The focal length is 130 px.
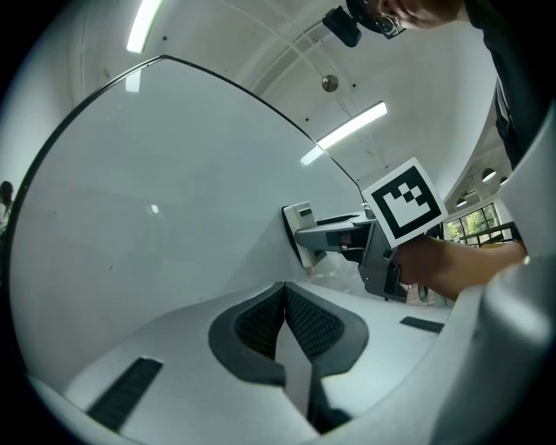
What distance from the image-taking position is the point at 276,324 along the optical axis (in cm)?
9.1

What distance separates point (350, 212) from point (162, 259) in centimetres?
60.5

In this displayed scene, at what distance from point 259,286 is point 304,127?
2.848 meters

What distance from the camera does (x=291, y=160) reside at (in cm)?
32.8

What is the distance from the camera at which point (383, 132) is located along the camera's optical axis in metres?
2.146

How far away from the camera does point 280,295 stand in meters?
0.096

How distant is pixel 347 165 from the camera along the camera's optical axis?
3203mm

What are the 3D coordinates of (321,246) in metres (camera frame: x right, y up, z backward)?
(0.059, -0.037, -0.177)

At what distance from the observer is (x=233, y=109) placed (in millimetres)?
246

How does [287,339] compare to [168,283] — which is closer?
[168,283]

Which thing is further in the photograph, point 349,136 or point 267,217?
point 349,136

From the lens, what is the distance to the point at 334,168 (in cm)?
58.8

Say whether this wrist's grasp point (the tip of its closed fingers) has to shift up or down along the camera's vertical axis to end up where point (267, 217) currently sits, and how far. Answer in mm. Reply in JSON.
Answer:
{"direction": "up", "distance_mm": 57}

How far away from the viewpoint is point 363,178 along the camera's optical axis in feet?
12.050

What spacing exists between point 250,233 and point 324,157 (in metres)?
0.523

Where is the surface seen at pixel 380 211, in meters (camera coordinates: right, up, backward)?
(0.102, 0.008, -0.111)

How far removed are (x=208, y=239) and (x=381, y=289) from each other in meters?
0.230

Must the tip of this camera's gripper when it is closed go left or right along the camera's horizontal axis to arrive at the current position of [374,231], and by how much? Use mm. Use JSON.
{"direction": "right", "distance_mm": 98}

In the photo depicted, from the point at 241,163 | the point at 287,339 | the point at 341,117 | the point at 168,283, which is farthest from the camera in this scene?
the point at 341,117

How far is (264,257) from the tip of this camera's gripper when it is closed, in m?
0.080

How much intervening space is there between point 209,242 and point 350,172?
166.41 inches

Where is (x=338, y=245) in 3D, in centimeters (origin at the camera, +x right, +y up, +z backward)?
(7.8, -3.3, -16.0)

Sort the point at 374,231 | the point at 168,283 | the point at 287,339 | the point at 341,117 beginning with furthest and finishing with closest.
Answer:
the point at 341,117 > the point at 287,339 > the point at 374,231 > the point at 168,283

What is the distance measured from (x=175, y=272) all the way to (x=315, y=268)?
0.233 m

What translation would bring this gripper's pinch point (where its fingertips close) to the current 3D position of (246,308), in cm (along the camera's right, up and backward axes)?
(-2.7, 0.2, 4.4)

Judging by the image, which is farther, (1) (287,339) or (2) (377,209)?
(1) (287,339)

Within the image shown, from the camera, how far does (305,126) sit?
7.219ft
